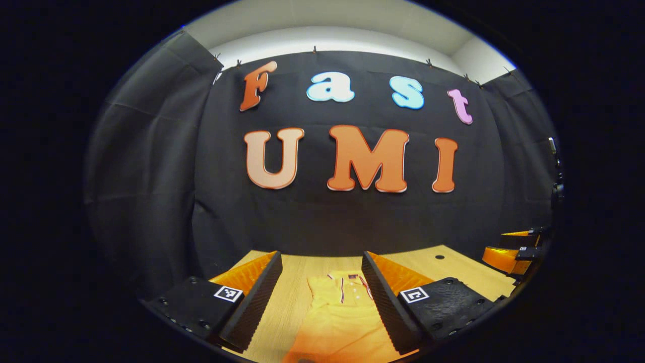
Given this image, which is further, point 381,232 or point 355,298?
point 381,232

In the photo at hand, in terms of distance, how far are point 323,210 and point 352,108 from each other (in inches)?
22.60

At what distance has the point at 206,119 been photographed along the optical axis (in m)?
0.69

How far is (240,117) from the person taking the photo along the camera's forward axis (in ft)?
2.29

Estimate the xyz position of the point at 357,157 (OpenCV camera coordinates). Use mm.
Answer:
(156, -141, 693)

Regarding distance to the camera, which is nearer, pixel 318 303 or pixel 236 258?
pixel 318 303

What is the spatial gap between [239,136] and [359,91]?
0.66m

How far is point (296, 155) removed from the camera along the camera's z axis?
70.9 cm

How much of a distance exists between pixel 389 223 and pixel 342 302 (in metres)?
0.49

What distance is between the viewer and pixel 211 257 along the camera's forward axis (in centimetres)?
65.5

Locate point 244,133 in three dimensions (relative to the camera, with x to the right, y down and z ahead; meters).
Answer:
(-0.394, -0.295, 0.706)

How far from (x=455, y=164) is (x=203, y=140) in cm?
143.1

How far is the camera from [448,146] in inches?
26.25

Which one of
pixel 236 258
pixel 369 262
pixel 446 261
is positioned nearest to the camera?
pixel 369 262

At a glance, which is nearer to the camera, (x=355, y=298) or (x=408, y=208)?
(x=355, y=298)

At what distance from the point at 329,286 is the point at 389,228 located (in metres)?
0.44

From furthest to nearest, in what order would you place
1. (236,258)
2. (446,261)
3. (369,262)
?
(236,258) > (446,261) > (369,262)

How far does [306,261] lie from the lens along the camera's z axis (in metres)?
0.69

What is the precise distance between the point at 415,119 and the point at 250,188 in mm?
924

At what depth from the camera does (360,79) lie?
2.143 feet

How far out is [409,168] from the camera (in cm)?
69.2

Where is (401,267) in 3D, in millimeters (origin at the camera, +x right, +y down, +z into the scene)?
(62, 74, 100)

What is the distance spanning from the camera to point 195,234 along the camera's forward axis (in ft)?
2.13
